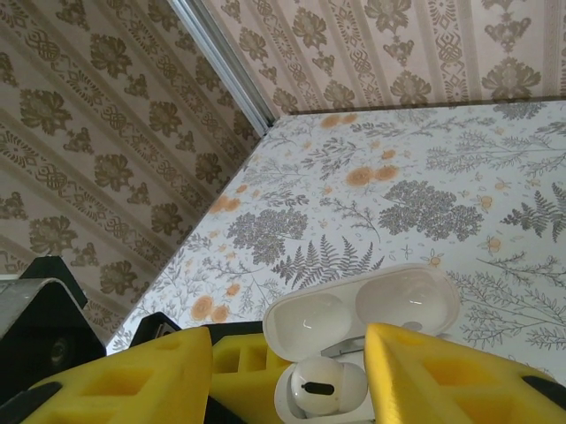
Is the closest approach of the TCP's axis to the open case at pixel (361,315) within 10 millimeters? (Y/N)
N
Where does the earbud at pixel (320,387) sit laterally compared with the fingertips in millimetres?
right: 9 millimeters
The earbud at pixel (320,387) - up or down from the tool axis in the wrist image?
down
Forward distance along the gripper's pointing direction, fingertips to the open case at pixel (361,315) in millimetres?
~11 millimeters
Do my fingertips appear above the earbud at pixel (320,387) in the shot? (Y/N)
Y
